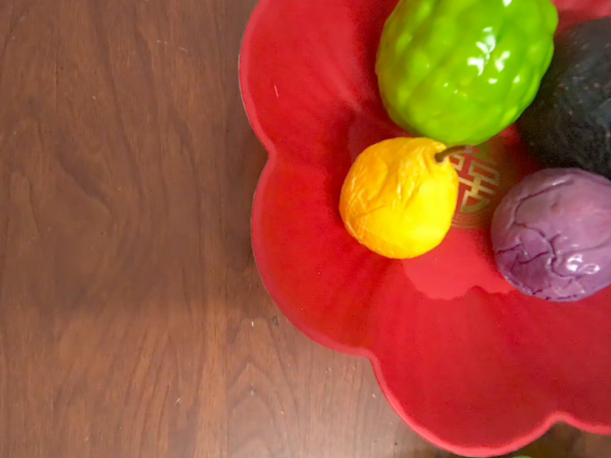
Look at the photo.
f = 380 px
A point one quarter of the way from the bumpy green ball at (463, 57) toward the purple fruit at (569, 224) lies on which side of the bumpy green ball at (463, 57), right or left?
=> Right.
After rotating the image 360 degrees, is the yellow lemon at (400, 189) on the right or left of the purple fruit at (569, 224)?
=> Left.
If the image is read out row by row starting from the top, is the yellow lemon at (400, 189) reached before the bumpy green ball at (463, 57)?
=> No.
Does a tool sliding straight from the yellow lemon at (400, 189) to the dark avocado at (606, 123) move toward the image's left edge?
=> No.
If the dark avocado at (606, 123) and the bumpy green ball at (463, 57) got mixed up and traded places, where would the bumpy green ball at (463, 57) sit relative to the dark avocado at (606, 123) afterward, right or left?
=> Right.
To tow the fruit bowl at (494, 362) closer to the centre of the photo, which side of it should the rope be tied to, right or left?
=> Left.
